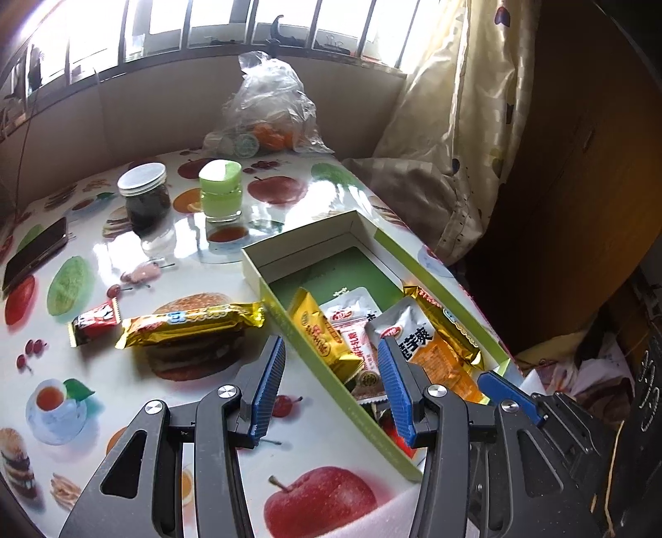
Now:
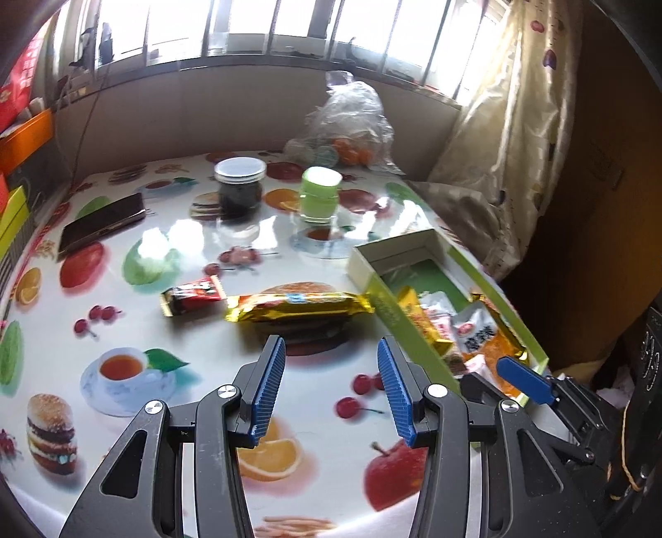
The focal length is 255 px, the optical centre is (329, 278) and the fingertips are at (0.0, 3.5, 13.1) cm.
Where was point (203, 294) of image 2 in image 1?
[101, 321]
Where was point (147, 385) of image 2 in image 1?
[69, 415]
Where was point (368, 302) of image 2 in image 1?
[260, 313]
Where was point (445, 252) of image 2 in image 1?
[371, 237]
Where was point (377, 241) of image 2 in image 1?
[275, 235]
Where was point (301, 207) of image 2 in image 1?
[203, 207]
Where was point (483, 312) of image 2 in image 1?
[415, 311]
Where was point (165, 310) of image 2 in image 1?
[72, 340]
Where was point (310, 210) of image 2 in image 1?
[211, 209]
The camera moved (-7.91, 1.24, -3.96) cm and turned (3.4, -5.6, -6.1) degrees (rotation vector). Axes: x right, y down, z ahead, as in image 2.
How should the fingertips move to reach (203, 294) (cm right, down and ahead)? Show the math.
Match in image 1: (101, 321)
Lens distortion: too large to triangulate
Depth: about 22.0 cm
Right of the camera: about -11.9 cm
Down from the camera: about 1.6 cm
From the fingertips = (right, down, depth) - fingertips = (-11.9, 1.6, 22.0) - (0.0, 3.5, 13.1) = (-11.9, -1.9, 8.9) cm
Between the fingers? no
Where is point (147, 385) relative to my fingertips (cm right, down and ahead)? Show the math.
Match in image 1: (69, 415)
Lens distortion: too large to triangulate
Depth: about 16.0 cm
Right of the camera: about -15.3 cm
Down from the camera: about 9.1 cm
From the fingertips = (right, down, depth) - fingertips = (-15.3, 9.1, 16.0) - (0.0, 3.5, 13.1) = (-15.3, 5.6, 2.9) cm
Between the fingers? no
